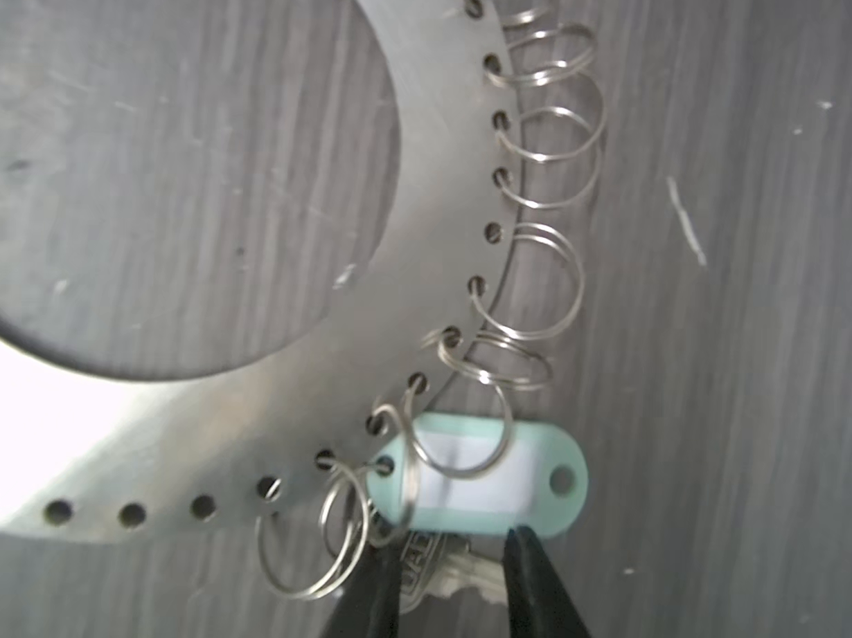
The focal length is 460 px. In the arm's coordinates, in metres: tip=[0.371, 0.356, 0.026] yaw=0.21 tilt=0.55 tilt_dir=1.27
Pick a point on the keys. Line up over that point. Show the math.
Keys: pixel (491, 475)
Where the gripper would land: (443, 533)
Offset right in the image ≈ 0.011 m
Offset up in the image ≈ 0.011 m
Image right, in the arm's axes = (cos(yaw), sin(yaw)) = (cos(0.21), sin(0.21)) = (0.978, 0.208)
Image up, in the arm's axes = (-sin(yaw), cos(yaw)) = (-0.208, 0.978)
Move = offset right × image right + offset up × image up = 0.011 × (0.978, 0.208) + 0.011 × (-0.208, 0.978) = (0.008, 0.013) m
New position = tip + move = (0.371, 0.356) + (0.008, 0.013) = (0.379, 0.369) m
Length of the move = √(0.008² + 0.013²) = 0.015 m
Already lined up (within 0.02 m)? 0.015 < 0.02, so yes
